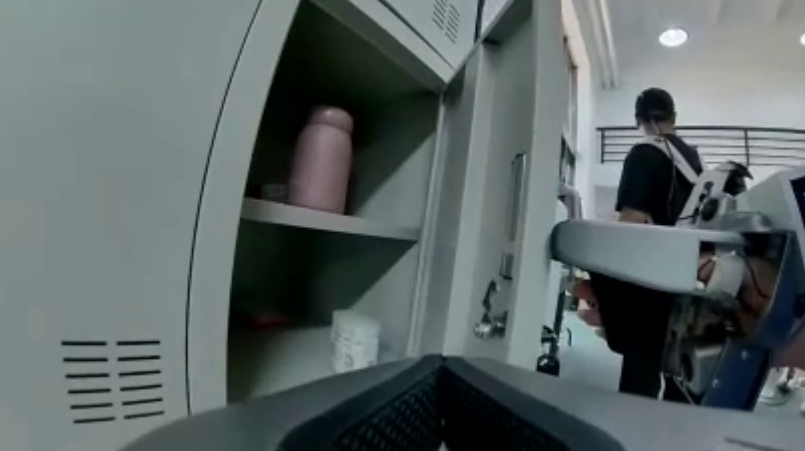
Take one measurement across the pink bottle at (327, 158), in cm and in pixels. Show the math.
Actual size ≈ 7.0 cm
Edge pixels: (294, 153), (350, 162)
Size in the image = √((350 − 294)² + (162 − 153)²) = 57 px
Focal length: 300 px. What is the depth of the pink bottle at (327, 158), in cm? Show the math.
Distance = focal length × actual size / size in the image = 300 × 7.0 / 57 = 36.8 cm
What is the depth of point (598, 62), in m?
5.428
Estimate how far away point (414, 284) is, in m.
0.426
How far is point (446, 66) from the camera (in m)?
0.413
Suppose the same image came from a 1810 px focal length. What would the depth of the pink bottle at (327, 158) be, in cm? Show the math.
Distance = focal length × actual size / size in the image = 1810 × 7.0 / 57 = 222.3 cm
